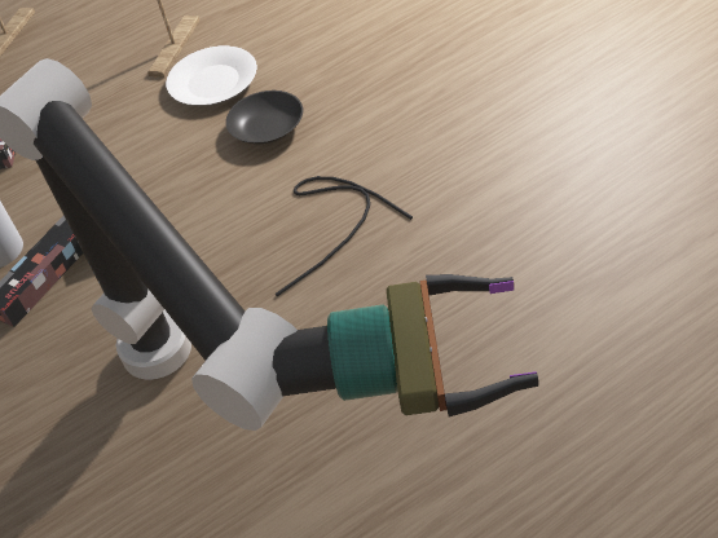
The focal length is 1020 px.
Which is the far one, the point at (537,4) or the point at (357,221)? The point at (537,4)
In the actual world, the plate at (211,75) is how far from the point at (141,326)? 0.6 m
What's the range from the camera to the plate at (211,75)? 1.7 m
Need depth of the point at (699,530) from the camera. 1.1 m
